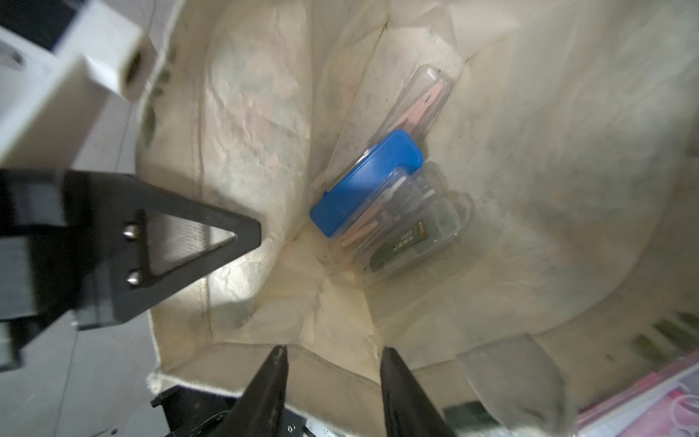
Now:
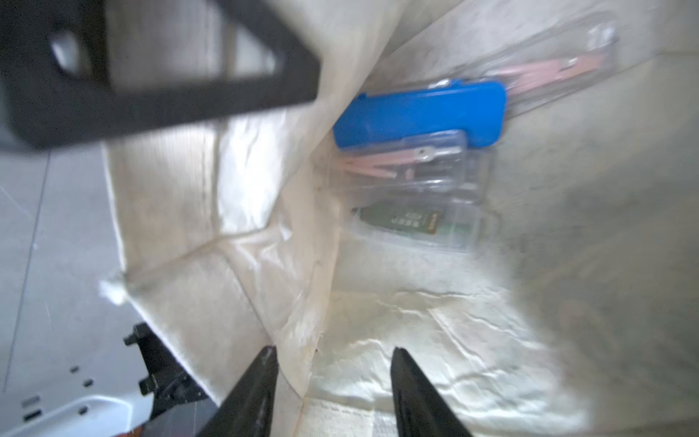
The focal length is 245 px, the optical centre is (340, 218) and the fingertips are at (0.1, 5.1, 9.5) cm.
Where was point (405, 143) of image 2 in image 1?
[370, 199]
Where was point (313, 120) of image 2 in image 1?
[265, 249]
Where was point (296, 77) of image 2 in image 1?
[245, 239]
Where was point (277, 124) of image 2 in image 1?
[241, 261]
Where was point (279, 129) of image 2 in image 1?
[242, 263]
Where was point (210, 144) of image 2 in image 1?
[204, 282]
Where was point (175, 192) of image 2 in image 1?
[186, 316]
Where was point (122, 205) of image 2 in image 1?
[156, 329]
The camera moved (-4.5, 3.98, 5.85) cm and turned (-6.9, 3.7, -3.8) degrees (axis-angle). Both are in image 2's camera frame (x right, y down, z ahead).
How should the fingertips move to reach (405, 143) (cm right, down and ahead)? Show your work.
Match in image 1: (370, 199)
Lens distortion: small, but non-square pixels can throw off triangulation
Depth ≈ 24.2 cm
Right of the camera ≈ 6.5 cm
Down from the camera ≈ -7.0 cm
From the fingertips = (right, down, depth) - fingertips = (6.5, -7.0, 24.2) - (0.1, 5.1, 9.5) = (6.4, -12.1, 14.7) cm
Between the fingers? no
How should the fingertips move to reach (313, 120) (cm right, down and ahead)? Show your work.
Match in image 1: (265, 249)
Lens distortion: small, but non-square pixels can throw off triangulation
Depth ≈ 9.9 cm
Right of the camera ≈ -1.1 cm
Down from the camera ≈ -3.7 cm
From the fingertips = (right, down, depth) - fingertips = (-1.1, -3.7, 9.9) - (0.1, 5.1, 9.5) = (-1.2, -8.8, 0.4) cm
Between the fingers? no
